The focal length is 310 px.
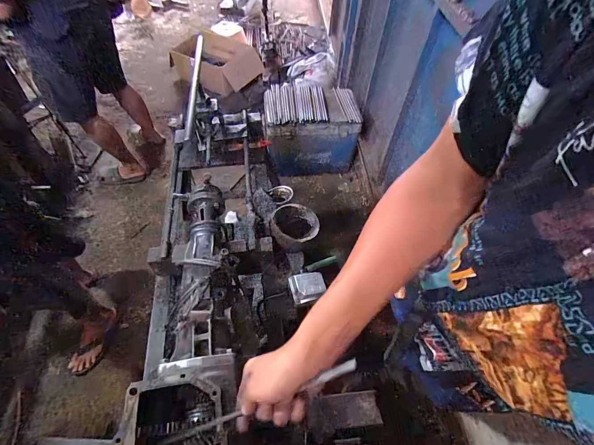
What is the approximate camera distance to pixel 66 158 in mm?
1873

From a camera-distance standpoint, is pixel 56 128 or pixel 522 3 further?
pixel 56 128

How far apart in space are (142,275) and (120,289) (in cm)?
11.2

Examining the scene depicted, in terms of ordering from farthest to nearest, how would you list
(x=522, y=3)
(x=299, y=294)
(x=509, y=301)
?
(x=299, y=294) → (x=509, y=301) → (x=522, y=3)

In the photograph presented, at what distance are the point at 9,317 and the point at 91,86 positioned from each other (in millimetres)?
1221

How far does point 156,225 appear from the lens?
1.80 meters

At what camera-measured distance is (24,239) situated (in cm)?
142.0

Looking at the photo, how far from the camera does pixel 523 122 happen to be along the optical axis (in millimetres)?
224

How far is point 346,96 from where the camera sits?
5.463 ft

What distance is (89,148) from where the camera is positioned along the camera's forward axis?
1925 millimetres

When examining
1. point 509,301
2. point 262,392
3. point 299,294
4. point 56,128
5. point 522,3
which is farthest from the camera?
point 56,128

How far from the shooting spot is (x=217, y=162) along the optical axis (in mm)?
1022

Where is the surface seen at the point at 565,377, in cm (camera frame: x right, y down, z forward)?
(19.7, 11.4, 23.0)

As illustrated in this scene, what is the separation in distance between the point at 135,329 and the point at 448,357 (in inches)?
55.69

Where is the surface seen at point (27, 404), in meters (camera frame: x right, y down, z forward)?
(-0.977, 0.659, 1.134)

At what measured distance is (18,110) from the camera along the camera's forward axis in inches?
65.39

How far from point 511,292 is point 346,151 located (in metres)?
1.61

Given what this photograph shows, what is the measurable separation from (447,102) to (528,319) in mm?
1163

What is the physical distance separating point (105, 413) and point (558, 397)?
1.45 m

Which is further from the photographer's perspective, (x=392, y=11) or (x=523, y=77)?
(x=392, y=11)

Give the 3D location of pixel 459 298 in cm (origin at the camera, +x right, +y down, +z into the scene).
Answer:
(16.8, 7.9, 32.3)

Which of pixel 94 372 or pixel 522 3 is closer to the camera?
pixel 522 3

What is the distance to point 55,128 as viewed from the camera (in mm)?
1801
